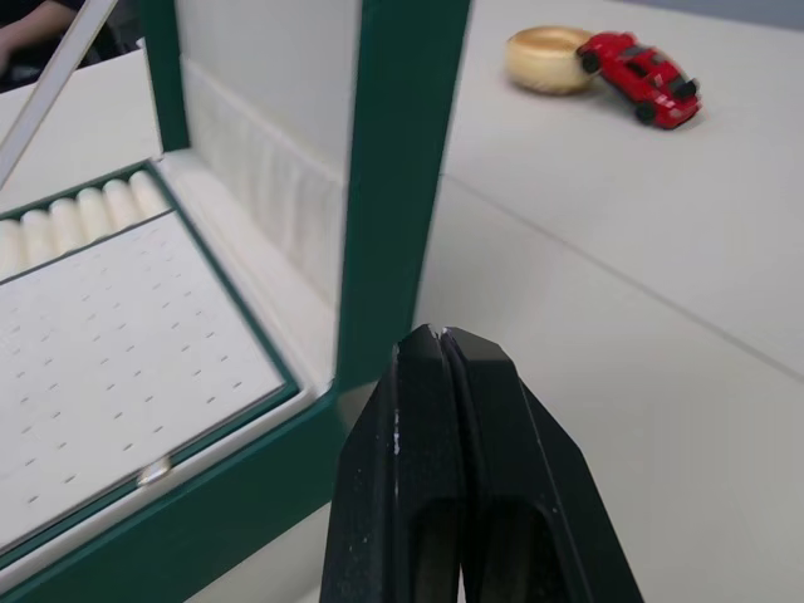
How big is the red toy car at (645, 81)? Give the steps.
Physical size ≈ 9.8 cm
Opposite edges: (596, 35), (687, 120)
Size in the image = √((687 - 596)² + (120 - 35)²) = 125 px
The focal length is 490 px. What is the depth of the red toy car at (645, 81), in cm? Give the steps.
Distance = focal length × physical size / size in the image = 490 × 9.8 / 125 = 38.4 cm
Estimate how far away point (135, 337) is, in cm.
18.4
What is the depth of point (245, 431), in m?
0.147
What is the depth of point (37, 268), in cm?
22.3
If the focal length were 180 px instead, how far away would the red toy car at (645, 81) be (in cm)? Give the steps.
Distance = focal length × physical size / size in the image = 180 × 9.8 / 125 = 14.1 cm
